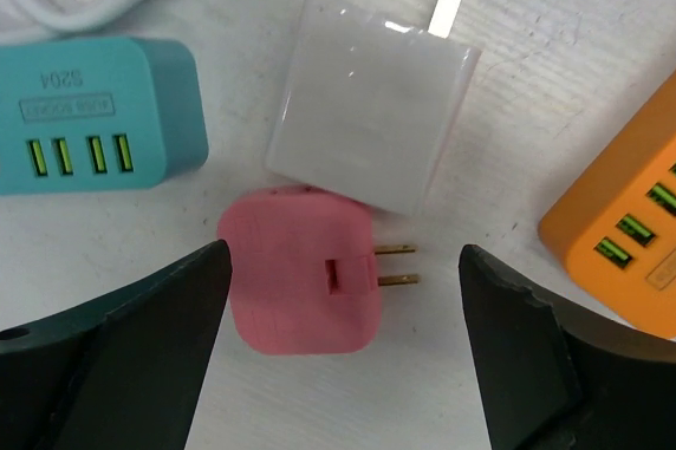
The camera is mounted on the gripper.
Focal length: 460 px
Suppose a detector swapped the horizontal pixel positions of the pink plug adapter @ column 304, row 294 and the green USB charger plug, with x growing rightward. Would the x-value it gives the pink plug adapter @ column 304, row 294 be too small or too large?
Answer:
too small
If the wrist camera were aimed at the green USB charger plug, which way should it pan to aim at the pink plug adapter @ column 304, row 294, left or right?
Answer:
right
